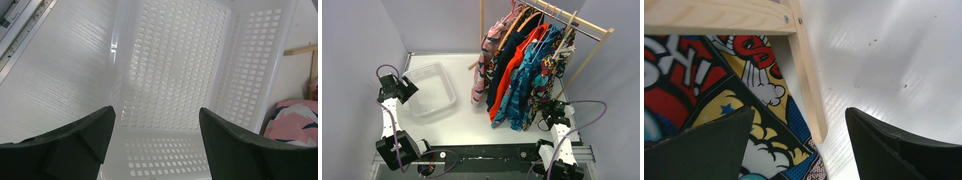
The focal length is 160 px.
direct distance the comic fabric located at (700, 74)–the point at (804, 102): 10.3 centimeters.
farther target (the point at (700, 25), the comic fabric located at (700, 74)): The comic fabric located at (700, 74).
which farther the point at (858, 7) vs the point at (804, 102): The point at (804, 102).
depth at the point at (849, 59): 16.7 centimeters.
the point at (708, 155) vs the point at (750, 69) nearer camera: The point at (708, 155).
the point at (810, 113) distance from viewpoint: 17.9 centimeters.
